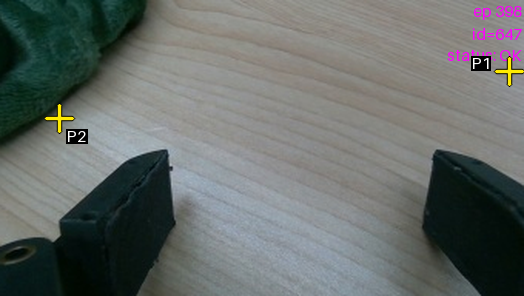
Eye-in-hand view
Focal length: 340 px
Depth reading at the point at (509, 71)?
About 12.8 centimeters from the camera.
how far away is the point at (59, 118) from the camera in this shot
12.1 centimeters.
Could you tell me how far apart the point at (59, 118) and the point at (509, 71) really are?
About 17.1 centimeters, straight-line.
